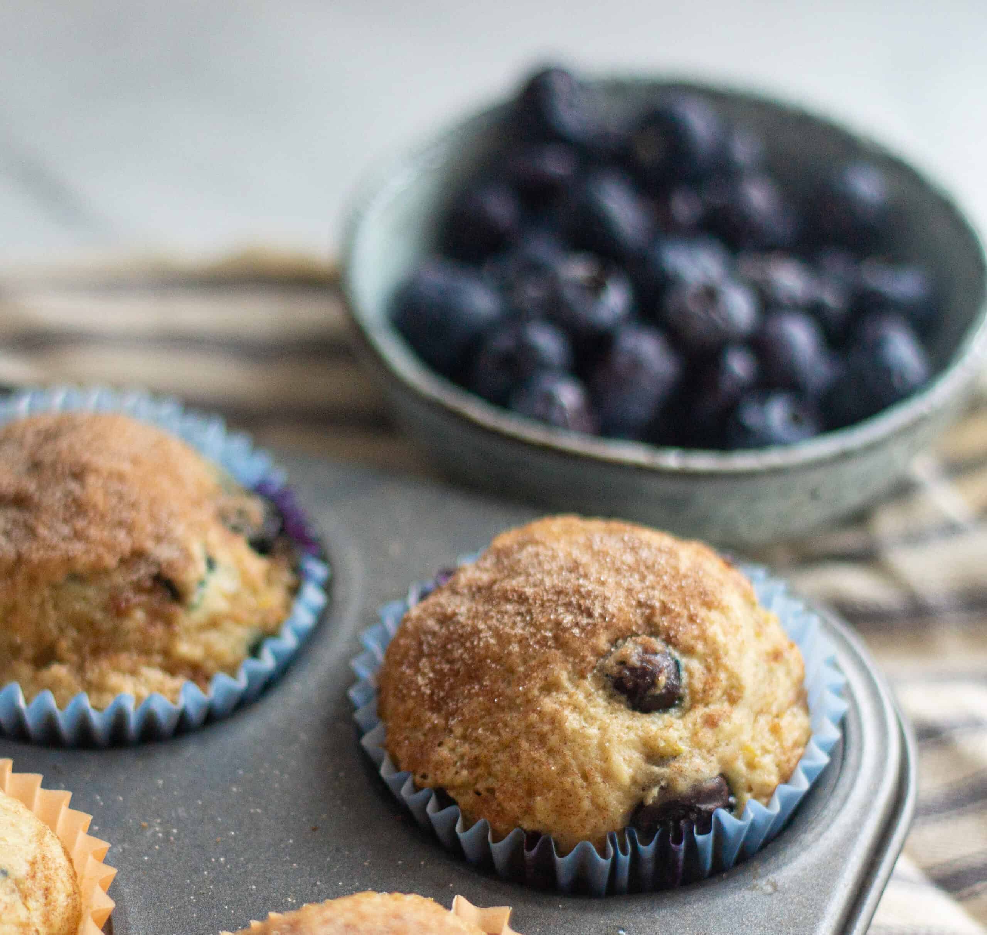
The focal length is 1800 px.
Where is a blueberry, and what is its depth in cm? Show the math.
Pixel: (444, 312)
Opposite edges: (427, 363), (460, 266)
Apparent size = √((460 - 427)² + (363 - 266)²) = 102 px
Real size ≈ 1.9 cm
Distance = focal length · real size / apparent size = 1800 · 1.9 / 102 = 33.5 cm
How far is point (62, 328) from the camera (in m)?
0.37
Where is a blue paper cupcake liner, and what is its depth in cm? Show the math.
Pixel: (622, 847)
Opposite edges: (393, 792), (823, 768)
Apparent size = √((823 - 393)² + (792 - 768)²) = 431 px
Real size ≈ 5.8 cm
Distance = focal length · real size / apparent size = 1800 · 5.8 / 431 = 24.2 cm
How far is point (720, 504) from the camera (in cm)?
29.9
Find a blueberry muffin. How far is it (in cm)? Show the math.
Pixel: (594, 685)
Opposite edges: (381, 679), (804, 691)
Apparent size = √((804 - 381)² + (691 - 679)²) = 423 px
Real size ≈ 5.8 cm
Distance = focal length · real size / apparent size = 1800 · 5.8 / 423 = 24.7 cm
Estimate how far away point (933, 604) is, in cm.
32.1
